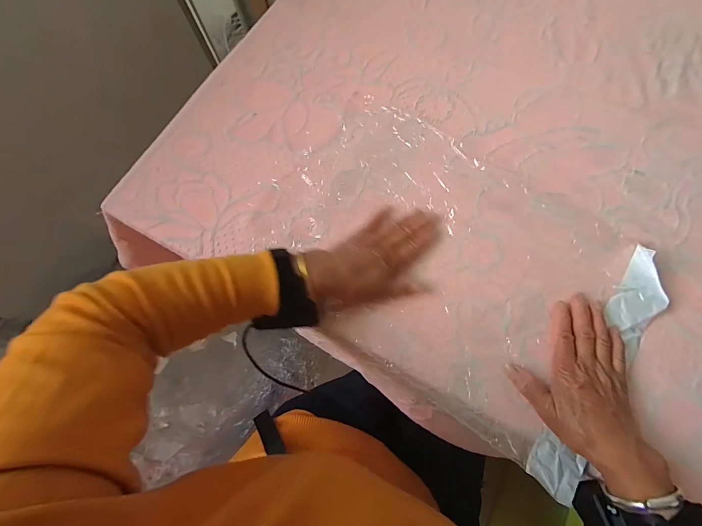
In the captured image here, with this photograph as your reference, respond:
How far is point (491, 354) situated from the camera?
0.374 meters

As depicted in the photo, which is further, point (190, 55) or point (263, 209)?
point (190, 55)

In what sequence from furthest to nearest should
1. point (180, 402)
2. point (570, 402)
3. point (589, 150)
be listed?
point (180, 402) → point (589, 150) → point (570, 402)

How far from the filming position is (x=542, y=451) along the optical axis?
333 millimetres

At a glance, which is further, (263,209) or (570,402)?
(263,209)

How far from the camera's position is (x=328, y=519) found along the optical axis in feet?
0.780

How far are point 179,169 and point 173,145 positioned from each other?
0.046m

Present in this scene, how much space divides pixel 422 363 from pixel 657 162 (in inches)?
16.35

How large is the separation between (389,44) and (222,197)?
362 mm

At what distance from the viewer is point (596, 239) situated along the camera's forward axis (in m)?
0.405

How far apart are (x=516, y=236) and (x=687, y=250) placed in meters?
0.199

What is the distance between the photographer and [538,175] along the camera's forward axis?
44.2cm

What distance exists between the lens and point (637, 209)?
1.363 ft

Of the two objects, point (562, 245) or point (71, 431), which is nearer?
point (71, 431)

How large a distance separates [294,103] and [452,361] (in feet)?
1.399

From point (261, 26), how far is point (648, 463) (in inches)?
29.70

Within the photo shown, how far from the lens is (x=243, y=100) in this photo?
0.516 metres

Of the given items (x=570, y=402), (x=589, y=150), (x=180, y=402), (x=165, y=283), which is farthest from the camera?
(x=180, y=402)

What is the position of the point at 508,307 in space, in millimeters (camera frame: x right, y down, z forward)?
(186, 52, 391)

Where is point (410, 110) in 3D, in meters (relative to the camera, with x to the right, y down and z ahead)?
(0.089, -0.225, 0.492)

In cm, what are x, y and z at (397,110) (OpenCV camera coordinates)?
(6.9, -22.4, 49.0)

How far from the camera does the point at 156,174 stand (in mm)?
481

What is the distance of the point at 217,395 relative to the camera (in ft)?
3.036
